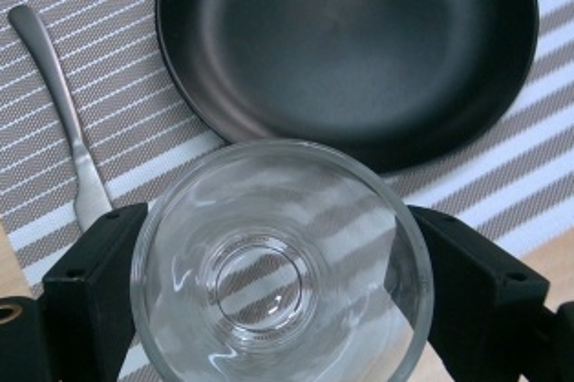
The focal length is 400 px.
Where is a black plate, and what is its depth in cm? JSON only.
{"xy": [381, 77], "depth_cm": 23.2}
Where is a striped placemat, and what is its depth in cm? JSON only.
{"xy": [538, 176], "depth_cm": 22.5}
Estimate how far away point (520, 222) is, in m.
0.220
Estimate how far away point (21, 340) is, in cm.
6.2
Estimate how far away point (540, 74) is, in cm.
23.6
